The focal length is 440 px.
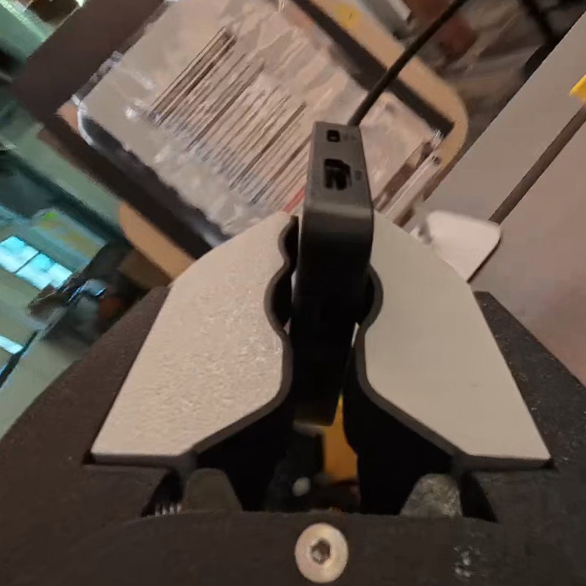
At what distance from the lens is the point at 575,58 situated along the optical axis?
0.590 metres

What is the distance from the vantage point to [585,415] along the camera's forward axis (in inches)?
2.70

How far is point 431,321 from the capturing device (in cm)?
8.6

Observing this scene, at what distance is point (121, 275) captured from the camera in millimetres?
5175

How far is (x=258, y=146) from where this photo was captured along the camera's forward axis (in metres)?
0.443

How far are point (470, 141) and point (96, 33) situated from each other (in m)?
2.005

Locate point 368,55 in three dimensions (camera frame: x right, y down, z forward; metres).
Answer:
(0.081, -0.252, 0.434)

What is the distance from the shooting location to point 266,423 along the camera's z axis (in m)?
0.072

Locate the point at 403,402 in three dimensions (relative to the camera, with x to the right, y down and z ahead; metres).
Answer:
(0.018, 0.017, 0.072)

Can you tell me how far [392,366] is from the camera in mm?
78

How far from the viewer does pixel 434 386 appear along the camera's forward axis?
0.074m

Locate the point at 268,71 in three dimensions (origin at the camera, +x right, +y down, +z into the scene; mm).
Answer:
(-24, -229, 433)

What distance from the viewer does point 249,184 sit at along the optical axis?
448 millimetres
